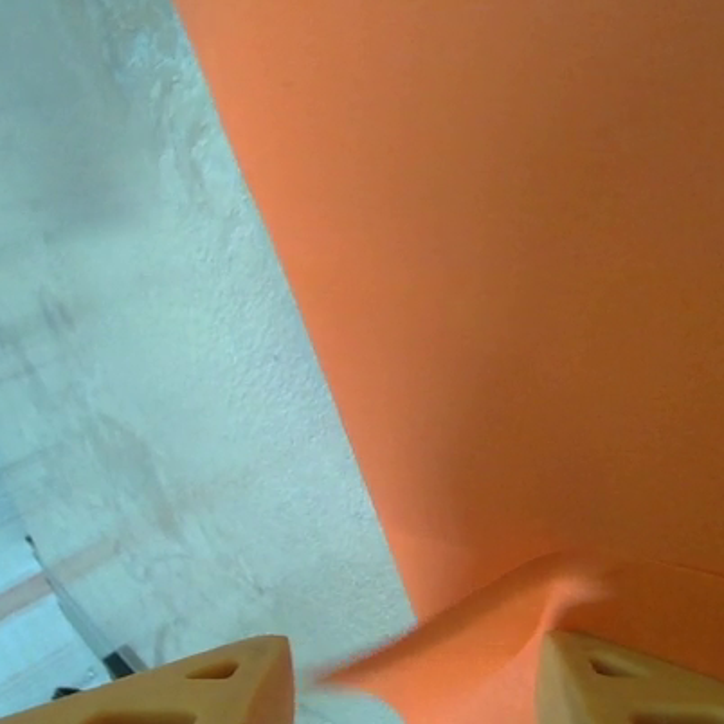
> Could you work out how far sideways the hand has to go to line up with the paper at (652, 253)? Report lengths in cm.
Best guess: 2.0 centimetres right.
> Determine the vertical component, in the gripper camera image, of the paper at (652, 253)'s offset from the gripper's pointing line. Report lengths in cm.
5.8 centimetres up in the wrist view.
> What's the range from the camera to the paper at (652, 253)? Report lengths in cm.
Somewhere near 5.9 centimetres.
